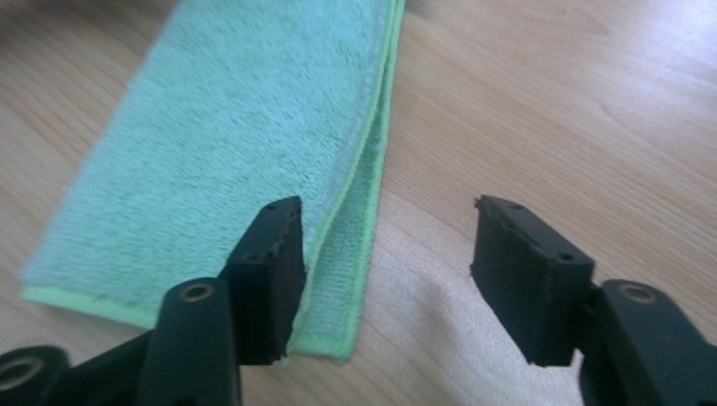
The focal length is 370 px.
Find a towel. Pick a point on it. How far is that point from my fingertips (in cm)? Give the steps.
Where the fingertips would meet: at (386, 231), depth ≈ 11.2 cm
Towel: at (247, 126), depth ≈ 17.2 cm
Forward = object depth - fingertip depth = 17.2 - 11.2 = 6.0 cm
Right of the fingertips ≈ -6.0 cm
Down from the fingertips ≈ -4.5 cm
Straight-line distance = sqrt(forward^2 + right^2 + down^2) = sqrt(6.0^2 + (-6.0)^2 + (-4.5)^2) = 9.6 cm
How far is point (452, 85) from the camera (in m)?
0.18
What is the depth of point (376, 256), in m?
0.14
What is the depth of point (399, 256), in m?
0.14
